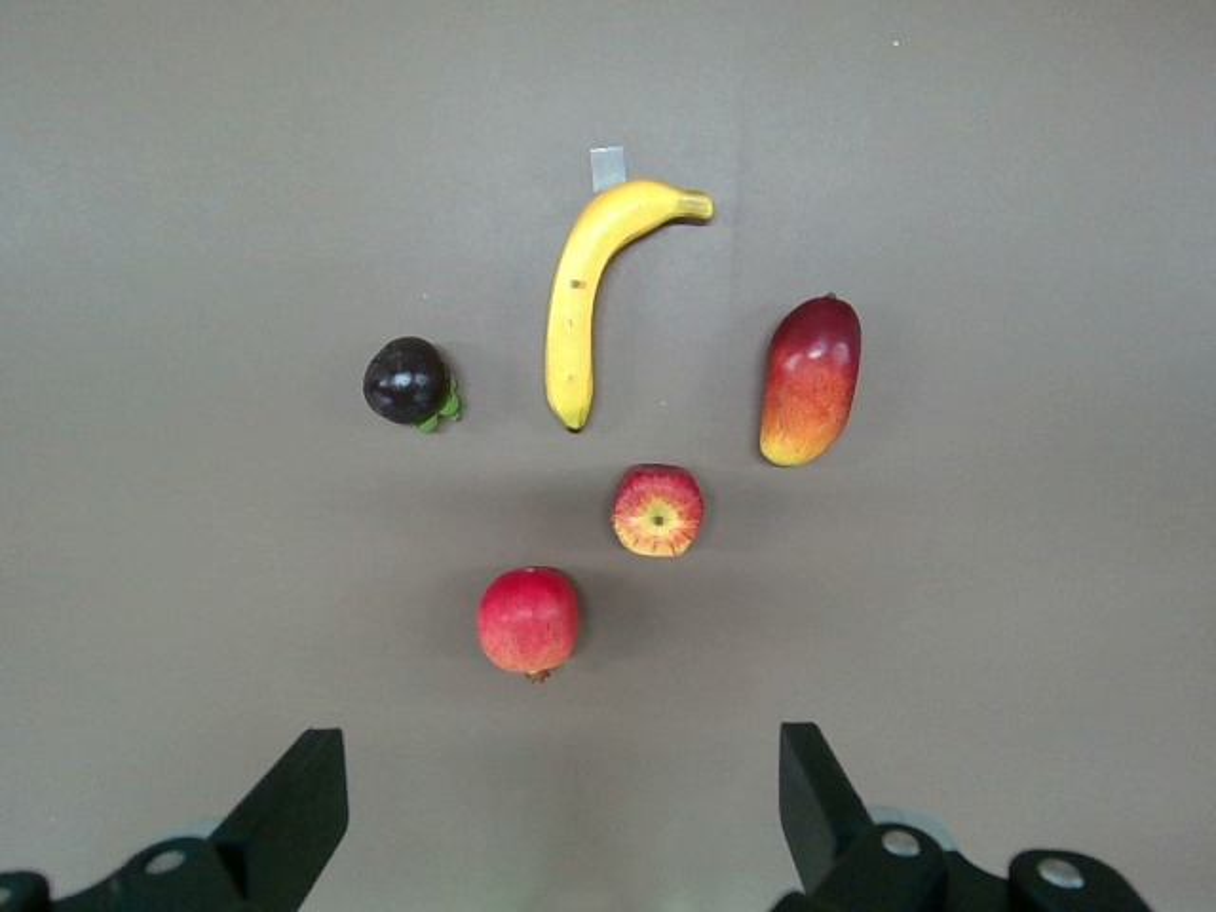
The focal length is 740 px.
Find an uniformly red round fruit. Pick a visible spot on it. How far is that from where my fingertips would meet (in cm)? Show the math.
Where the fingertips would meet: at (567, 742), depth ≈ 16.4 cm
Uniformly red round fruit: at (529, 607), depth ≈ 52.9 cm
Forward = object depth − fingertip depth = 52.9 − 16.4 = 36.5 cm
Right of the fingertips ≈ -5.1 cm
Down from the fingertips ≈ 4.0 cm
Total distance = √(forward² + right² + down²) = √(36.5² + (-5.1)² + 4.0²) = 37.1 cm
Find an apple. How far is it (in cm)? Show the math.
Location: (656, 508)
Opposite edges: (657, 464), (657, 555)
Size in the image = 555 − 464 = 91 px
Real size ≈ 6.5 cm
Depth = focal length × real size ÷ size in the image = 740 × 6.5 ÷ 91 = 52.9 cm
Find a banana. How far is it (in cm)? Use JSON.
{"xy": [622, 213], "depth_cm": 50.0}
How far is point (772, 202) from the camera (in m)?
0.527
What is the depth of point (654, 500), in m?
0.514
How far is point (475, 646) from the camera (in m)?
0.601
